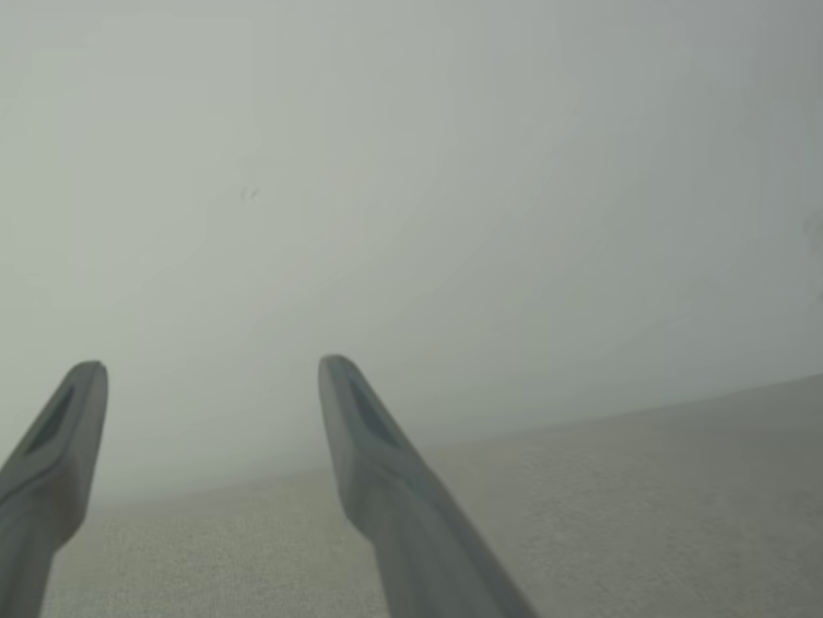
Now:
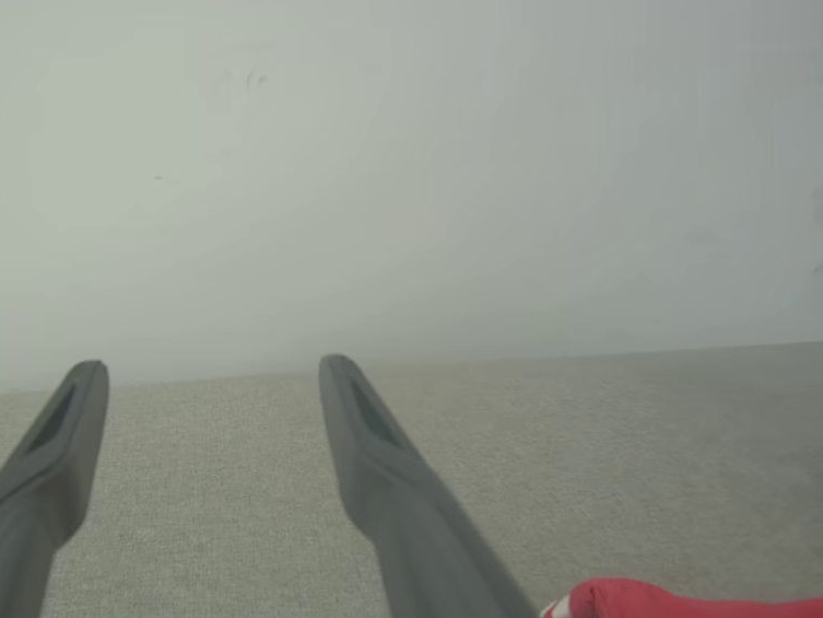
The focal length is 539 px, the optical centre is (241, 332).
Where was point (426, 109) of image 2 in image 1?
[413, 200]
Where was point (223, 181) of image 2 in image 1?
[229, 288]
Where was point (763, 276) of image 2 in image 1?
[771, 309]
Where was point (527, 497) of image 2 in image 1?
[574, 588]
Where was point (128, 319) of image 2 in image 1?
[151, 429]
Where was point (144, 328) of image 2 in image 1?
[168, 435]
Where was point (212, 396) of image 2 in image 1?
[244, 506]
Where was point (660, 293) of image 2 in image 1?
[672, 339]
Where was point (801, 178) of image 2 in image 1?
[787, 212]
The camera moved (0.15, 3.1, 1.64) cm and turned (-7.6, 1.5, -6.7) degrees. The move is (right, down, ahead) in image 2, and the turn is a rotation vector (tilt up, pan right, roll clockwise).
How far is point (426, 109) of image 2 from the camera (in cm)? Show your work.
In image 1: (413, 200)
Lens distortion: small
Corrected for the turn = (413, 200) rotated by (7.6, -1.5, 6.7) degrees = (423, 144)
Shift in y = 144 − 109 = 35 px
Pixels from centre = 144 − 332 = -188 px
Depth = (focal length × move down − pixels from centre × move ahead) ÷ shift = (539 × 3.1 − (-188) × 1.64) ÷ 35 = (1670.9 − (-308.32)) ÷ 35 = 1979.22 ÷ 35 = 56.5 cm
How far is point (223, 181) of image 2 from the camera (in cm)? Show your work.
In image 1: (229, 288)
Lens distortion: small
Corrected for the turn = (229, 288) rotated by (7.6, -1.5, 6.7) degrees = (224, 213)
Shift in y = 213 − 181 = 32 px
Pixels from centre = 213 − 332 = -119 px
Depth = (focal length × move down − pixels from centre × move ahead) ÷ shift = (539 × 3.1 − (-119) × 1.64) ÷ 32 = (1670.9 − (-195.16)) ÷ 32 = 1866.06 ÷ 32 = 58.3 cm
